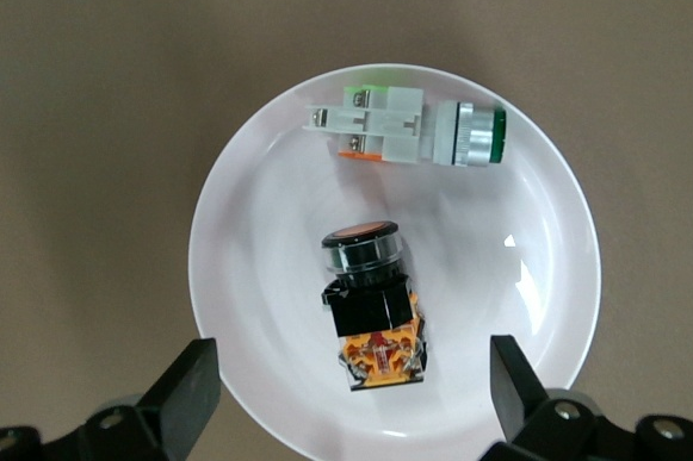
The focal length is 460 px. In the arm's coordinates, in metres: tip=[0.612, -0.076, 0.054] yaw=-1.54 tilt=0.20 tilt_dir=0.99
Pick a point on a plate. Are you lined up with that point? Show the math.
Plate: at (502, 249)
Going straight down, the gripper lands at: (369, 318)
Offset right in the image ≈ 0.058 m
Offset up in the image ≈ 0.025 m
Image right, in the arm's axes = (cos(yaw), sin(yaw)) = (cos(-1.54), sin(-1.54)) = (0.031, -1.000)
Image up, in the arm's axes = (-sin(yaw), cos(yaw)) = (1.000, 0.031)
Move = offset right · image right + offset up · image up = 0.058 · (0.031, -1.000) + 0.025 · (1.000, 0.031) = (0.027, -0.057) m
Target = tip + move = (0.612, -0.076) + (0.027, -0.057) = (0.639, -0.133) m
Length of the move = √(0.027² + (-0.057)²) = 0.063 m
Lined up (within 0.02 m)? 0.063 ≥ 0.02, so no
